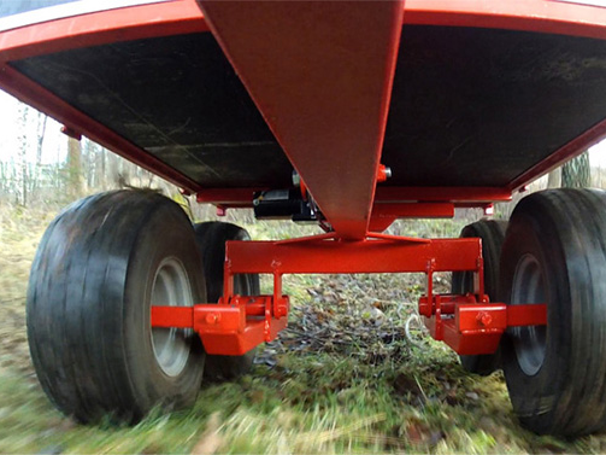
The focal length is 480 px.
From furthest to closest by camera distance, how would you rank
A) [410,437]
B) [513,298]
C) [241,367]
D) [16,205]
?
[16,205]
[241,367]
[513,298]
[410,437]

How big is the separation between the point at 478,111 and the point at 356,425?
4.74 feet

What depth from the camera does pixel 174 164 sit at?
2996 mm

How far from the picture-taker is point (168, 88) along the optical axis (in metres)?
1.86

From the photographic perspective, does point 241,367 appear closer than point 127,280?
No

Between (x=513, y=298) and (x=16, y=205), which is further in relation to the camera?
(x=16, y=205)

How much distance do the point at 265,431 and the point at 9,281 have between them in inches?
143

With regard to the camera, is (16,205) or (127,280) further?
(16,205)

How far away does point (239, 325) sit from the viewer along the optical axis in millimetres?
2229

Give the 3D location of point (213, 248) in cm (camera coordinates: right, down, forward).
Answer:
(-64, 15, 351)

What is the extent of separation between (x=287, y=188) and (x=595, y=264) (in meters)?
2.00

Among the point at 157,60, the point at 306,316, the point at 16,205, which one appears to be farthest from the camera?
the point at 16,205

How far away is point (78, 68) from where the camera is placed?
1.64 metres

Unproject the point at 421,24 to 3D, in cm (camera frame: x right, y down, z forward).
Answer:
(33, -56, 130)

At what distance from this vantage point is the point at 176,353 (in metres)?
2.45

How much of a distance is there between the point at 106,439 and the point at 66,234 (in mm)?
845

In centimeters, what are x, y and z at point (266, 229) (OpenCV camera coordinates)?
(-84, 6, 1134)

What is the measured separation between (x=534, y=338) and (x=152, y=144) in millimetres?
2223

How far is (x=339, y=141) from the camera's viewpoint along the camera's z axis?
0.98 meters

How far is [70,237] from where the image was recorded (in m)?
2.08

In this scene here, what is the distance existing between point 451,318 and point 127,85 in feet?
7.06

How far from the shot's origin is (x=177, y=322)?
2264 mm

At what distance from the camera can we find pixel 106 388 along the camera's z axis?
1.95m
